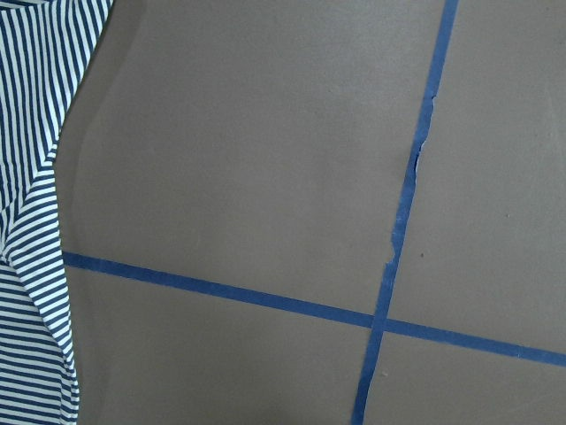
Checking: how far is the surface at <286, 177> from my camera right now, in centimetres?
30.3 cm or so.
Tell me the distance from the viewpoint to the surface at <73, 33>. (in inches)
The surface at <73, 33> sits about 11.2 in away.
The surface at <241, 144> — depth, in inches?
11.8 in from the camera.
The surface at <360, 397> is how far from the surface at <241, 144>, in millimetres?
Somewhere around 208 mm.
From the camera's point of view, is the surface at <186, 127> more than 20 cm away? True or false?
True.
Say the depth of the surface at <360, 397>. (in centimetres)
30.6 cm.
